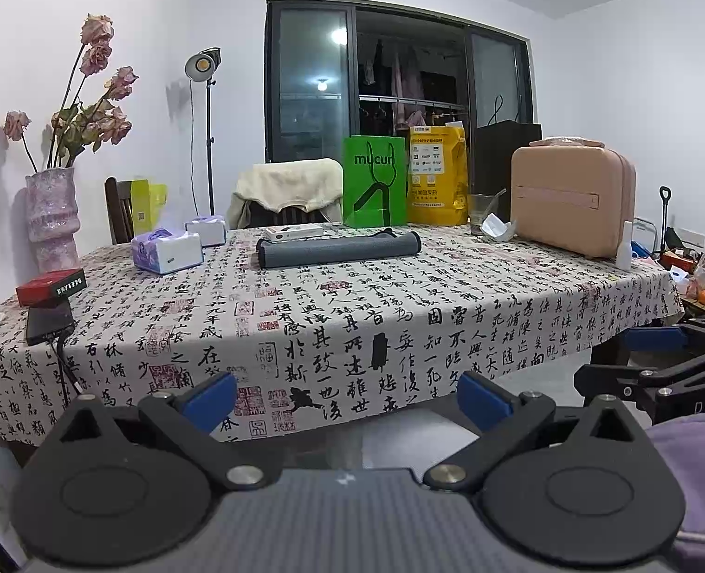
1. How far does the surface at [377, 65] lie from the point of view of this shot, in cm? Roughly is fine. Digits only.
319
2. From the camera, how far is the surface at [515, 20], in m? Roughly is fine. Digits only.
2.21
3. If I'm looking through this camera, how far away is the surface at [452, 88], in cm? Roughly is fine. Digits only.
342
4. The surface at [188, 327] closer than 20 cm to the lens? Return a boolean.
false
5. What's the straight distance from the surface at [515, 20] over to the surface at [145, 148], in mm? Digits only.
3182
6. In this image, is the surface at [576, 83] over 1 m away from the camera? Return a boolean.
true
